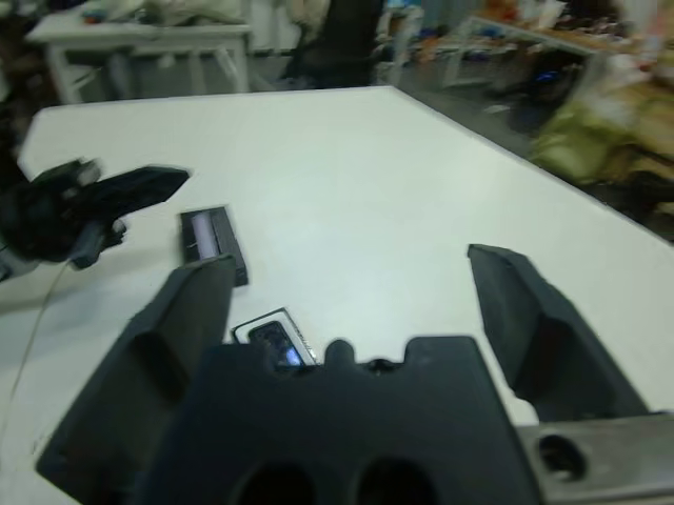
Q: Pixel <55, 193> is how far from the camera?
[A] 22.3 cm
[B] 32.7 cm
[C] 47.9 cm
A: A
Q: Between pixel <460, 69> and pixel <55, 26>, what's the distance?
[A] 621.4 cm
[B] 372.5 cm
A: B
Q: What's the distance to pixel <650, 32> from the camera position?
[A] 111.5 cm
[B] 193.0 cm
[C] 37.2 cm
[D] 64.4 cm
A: B
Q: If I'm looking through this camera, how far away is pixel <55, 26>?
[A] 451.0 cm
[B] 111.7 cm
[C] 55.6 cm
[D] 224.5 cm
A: B
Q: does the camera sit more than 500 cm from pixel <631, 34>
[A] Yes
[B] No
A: B
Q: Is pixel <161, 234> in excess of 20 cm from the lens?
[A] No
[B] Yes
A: B
